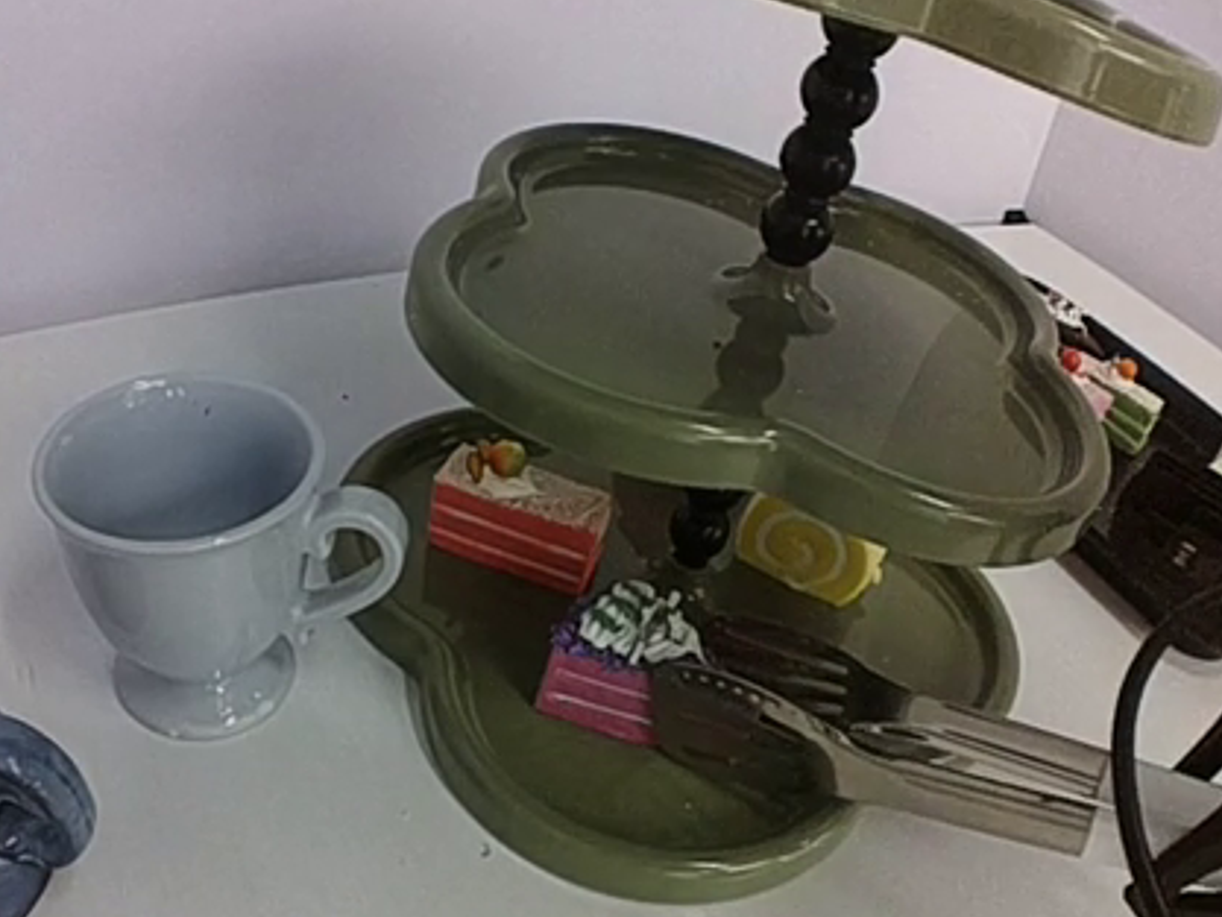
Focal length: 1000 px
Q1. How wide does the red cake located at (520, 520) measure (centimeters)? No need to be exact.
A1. 4 cm

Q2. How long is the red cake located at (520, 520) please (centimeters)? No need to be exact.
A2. Looks like 7 cm.

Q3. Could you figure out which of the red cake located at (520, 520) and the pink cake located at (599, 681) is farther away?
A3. The red cake, I'd say.

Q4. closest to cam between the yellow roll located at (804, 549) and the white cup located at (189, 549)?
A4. The white cup, it seems.

